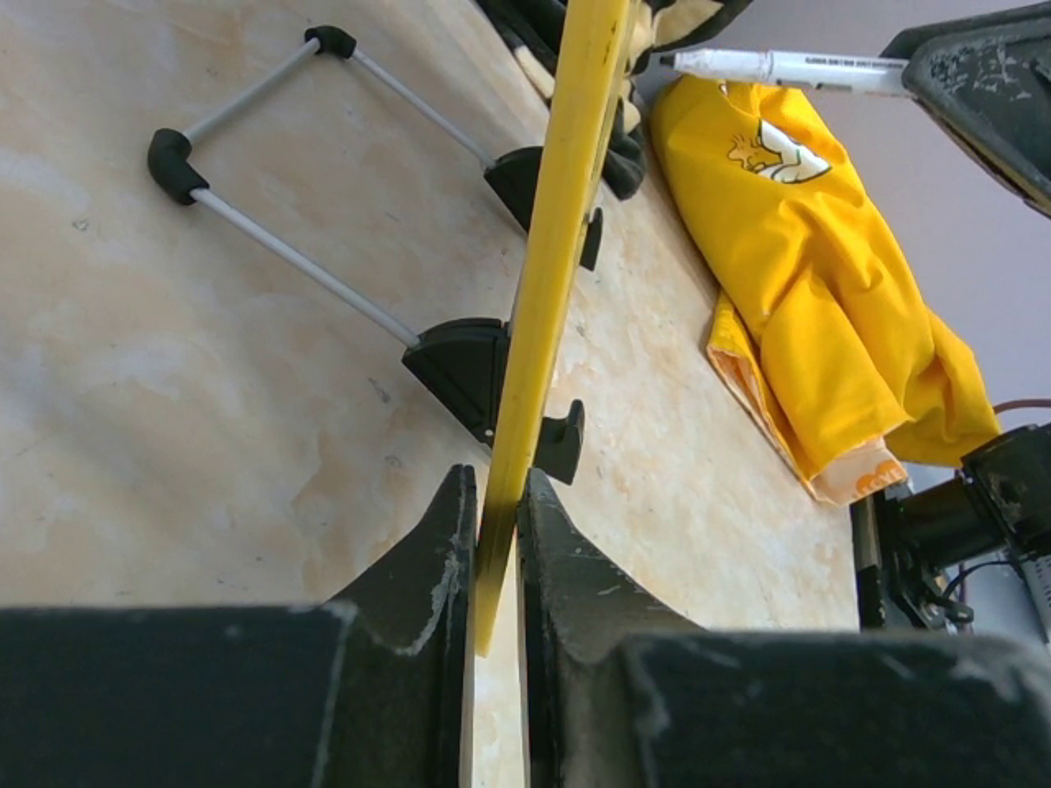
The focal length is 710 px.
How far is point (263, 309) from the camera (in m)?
0.219
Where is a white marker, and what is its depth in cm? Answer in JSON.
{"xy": [792, 69], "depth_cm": 21.2}
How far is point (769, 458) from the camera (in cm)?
47.0
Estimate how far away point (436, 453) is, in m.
0.242
